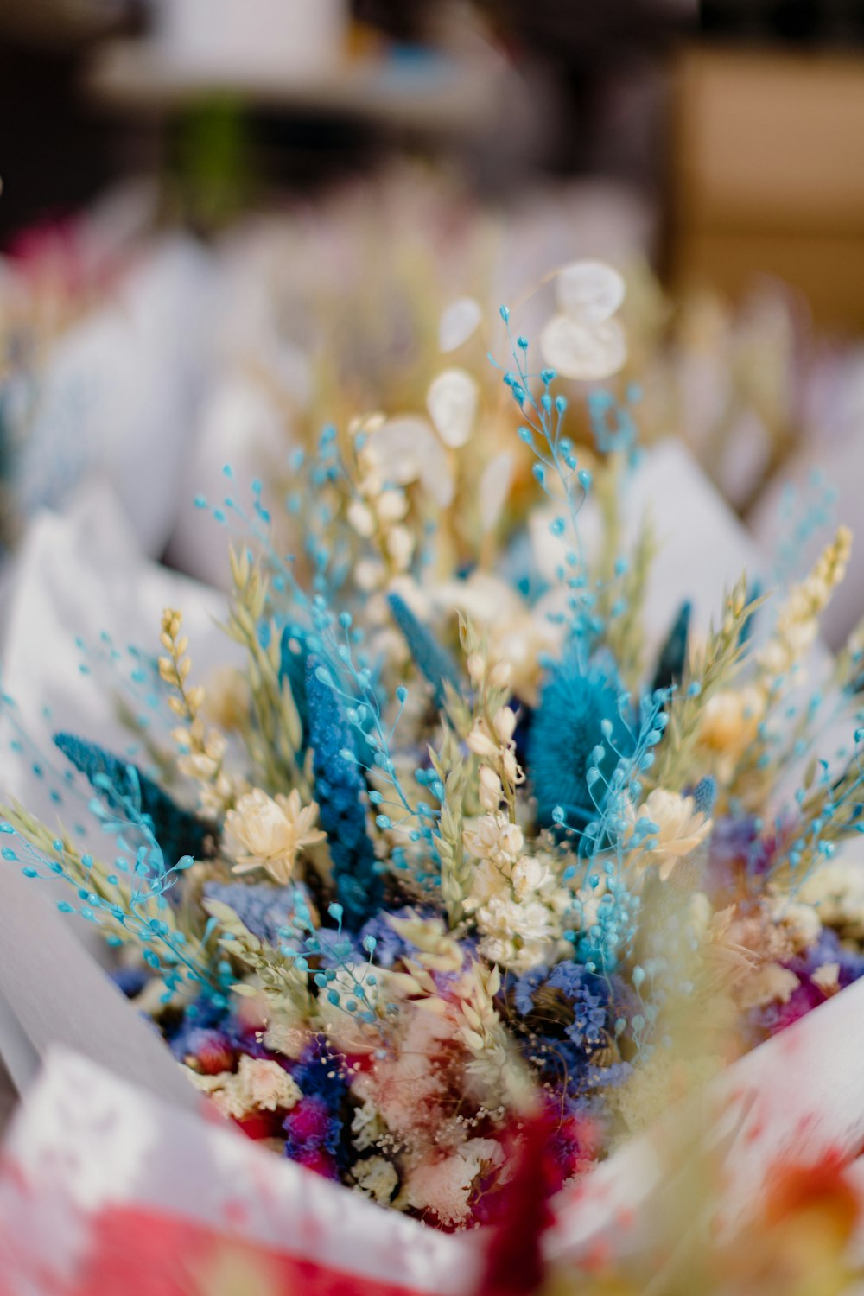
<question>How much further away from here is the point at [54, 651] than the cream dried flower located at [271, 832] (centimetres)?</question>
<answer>The point at [54, 651] is 14.1 cm farther back.</answer>
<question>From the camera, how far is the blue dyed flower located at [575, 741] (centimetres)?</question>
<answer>It's 42.4 cm away.</answer>
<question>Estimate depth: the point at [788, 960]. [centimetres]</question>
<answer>It's about 44.3 cm away.</answer>
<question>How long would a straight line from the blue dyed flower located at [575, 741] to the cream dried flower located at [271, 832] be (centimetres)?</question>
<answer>Around 8.7 cm, point to point.</answer>
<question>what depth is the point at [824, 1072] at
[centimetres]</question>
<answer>The point at [824, 1072] sits about 36.9 cm away.</answer>
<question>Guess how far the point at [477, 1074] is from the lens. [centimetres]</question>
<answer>Looks like 39.9 cm.</answer>
